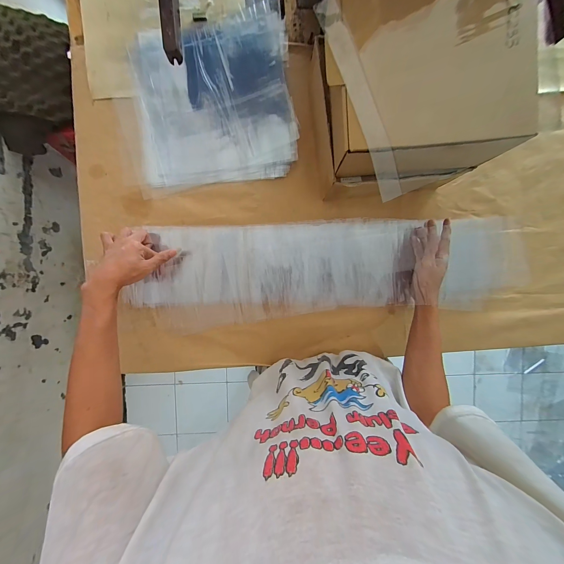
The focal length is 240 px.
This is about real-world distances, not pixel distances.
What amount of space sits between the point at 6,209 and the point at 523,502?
52.41 inches

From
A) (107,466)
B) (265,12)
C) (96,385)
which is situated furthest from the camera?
(265,12)

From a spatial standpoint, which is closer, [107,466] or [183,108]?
[107,466]

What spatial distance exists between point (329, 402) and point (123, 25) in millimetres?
773

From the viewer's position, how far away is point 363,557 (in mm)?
148

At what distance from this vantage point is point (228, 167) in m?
0.508

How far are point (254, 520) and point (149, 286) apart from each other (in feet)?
1.417

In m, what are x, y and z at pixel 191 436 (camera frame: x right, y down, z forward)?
(-0.512, 0.875, 1.378)

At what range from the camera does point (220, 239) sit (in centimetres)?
49.7

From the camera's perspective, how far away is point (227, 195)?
20.14 inches

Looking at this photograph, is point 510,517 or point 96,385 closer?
point 510,517

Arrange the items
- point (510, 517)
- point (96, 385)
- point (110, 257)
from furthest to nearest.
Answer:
point (110, 257) → point (96, 385) → point (510, 517)

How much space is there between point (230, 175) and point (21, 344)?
97.4cm

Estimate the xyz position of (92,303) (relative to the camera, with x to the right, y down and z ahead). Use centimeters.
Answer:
(-29.2, 3.3, 37.6)

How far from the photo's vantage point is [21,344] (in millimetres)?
849

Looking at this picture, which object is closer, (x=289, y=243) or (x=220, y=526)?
(x=220, y=526)

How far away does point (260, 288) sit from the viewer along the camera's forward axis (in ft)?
1.705

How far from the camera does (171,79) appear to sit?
0.488 m

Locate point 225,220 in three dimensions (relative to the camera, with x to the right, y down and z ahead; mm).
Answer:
(-118, -129, 513)

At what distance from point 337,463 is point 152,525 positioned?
0.175 metres

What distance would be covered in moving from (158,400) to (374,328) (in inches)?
53.27

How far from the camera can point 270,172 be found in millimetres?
504

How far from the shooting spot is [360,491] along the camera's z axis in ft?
0.603
